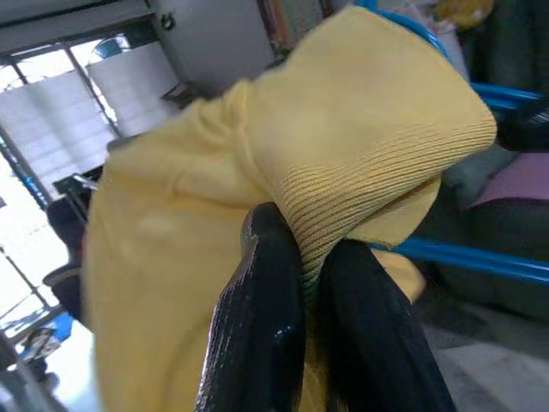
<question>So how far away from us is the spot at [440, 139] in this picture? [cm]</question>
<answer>8.3 centimeters.</answer>
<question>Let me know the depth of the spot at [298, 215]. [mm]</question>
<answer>71 millimeters.</answer>
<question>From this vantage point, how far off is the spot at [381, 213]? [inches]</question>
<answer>3.1 inches.</answer>
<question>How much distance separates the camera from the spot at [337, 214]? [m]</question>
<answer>0.070 meters.</answer>
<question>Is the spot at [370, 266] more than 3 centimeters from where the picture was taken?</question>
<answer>Yep.</answer>
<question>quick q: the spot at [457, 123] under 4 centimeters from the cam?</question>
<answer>Nope.</answer>
